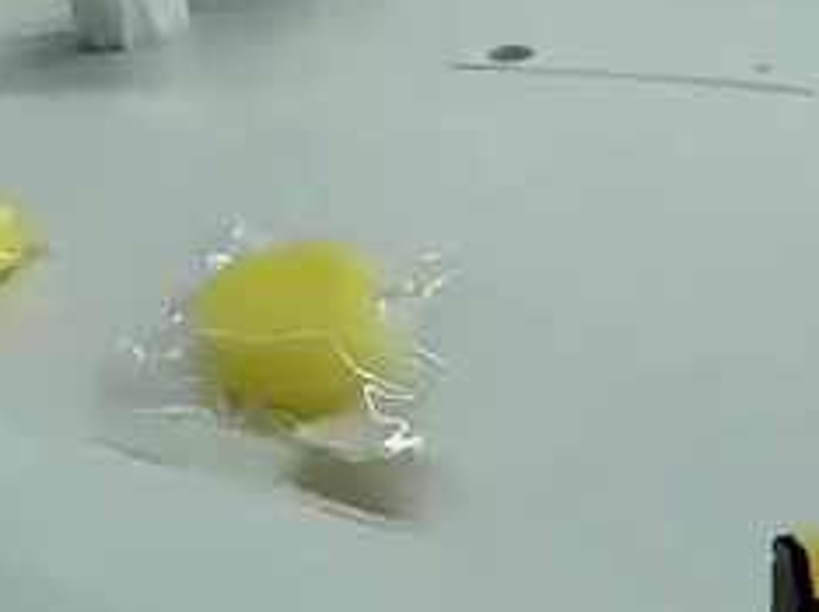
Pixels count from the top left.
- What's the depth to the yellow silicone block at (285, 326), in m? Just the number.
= 0.286
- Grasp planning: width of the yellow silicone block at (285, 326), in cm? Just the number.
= 7.8
